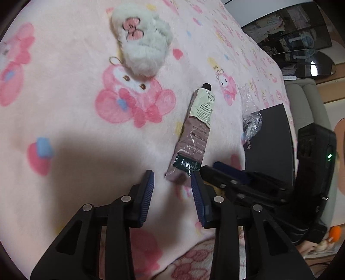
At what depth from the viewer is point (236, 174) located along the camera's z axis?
15.0 centimetres

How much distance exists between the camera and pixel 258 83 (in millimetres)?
410

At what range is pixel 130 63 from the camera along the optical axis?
3.75 inches

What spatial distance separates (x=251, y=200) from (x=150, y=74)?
0.146 m

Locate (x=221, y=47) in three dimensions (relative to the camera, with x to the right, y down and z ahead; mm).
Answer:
(126, -238, 249)

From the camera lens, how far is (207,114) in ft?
0.515

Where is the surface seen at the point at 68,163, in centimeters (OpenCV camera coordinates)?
(-7.1, 1.5, 7.1)

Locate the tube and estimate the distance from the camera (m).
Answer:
[195, 131], 0.143 m

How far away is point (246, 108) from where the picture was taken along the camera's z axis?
0.880 ft

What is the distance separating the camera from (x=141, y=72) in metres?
0.103

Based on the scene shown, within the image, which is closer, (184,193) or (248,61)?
(184,193)

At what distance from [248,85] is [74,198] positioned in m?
0.429

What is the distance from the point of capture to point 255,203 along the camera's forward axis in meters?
0.087

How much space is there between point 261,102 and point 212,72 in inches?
12.70

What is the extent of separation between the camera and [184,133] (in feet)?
0.452

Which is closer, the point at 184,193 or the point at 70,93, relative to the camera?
the point at 70,93

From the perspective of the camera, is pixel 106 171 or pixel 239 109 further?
pixel 239 109

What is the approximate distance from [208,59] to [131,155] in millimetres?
207
